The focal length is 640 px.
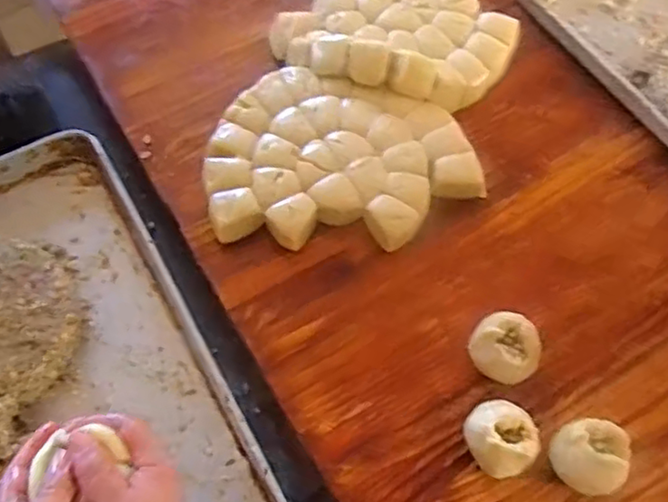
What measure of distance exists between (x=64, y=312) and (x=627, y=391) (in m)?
0.653

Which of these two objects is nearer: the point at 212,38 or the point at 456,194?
the point at 456,194

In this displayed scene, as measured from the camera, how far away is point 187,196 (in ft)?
2.665

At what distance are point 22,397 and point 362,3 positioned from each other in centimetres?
66.5

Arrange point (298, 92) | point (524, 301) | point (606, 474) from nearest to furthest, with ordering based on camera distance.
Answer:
point (606, 474)
point (524, 301)
point (298, 92)

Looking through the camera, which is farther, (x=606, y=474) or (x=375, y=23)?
(x=375, y=23)

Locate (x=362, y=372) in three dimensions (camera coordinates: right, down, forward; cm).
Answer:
(3.2, 13.9, 71.6)

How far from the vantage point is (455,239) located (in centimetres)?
79.7

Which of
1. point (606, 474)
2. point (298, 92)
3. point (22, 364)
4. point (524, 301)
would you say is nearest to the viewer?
point (606, 474)

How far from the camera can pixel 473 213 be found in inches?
32.10

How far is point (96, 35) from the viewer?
909 mm

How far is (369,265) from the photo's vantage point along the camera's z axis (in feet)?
2.548

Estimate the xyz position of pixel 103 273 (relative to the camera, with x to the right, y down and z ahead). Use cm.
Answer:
(-29.1, 2.9, 79.5)

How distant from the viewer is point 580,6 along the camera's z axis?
0.975 metres

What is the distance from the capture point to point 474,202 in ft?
2.695

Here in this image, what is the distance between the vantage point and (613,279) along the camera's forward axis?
783 mm

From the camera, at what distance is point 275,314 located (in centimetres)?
74.2

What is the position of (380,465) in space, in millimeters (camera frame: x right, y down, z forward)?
(50, 231, 672)

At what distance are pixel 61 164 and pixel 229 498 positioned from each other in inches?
19.43

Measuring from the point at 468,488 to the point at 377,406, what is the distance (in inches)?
5.07

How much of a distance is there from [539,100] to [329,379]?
485 millimetres

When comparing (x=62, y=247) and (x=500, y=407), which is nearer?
(x=500, y=407)

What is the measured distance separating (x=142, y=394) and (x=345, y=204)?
12.99 inches
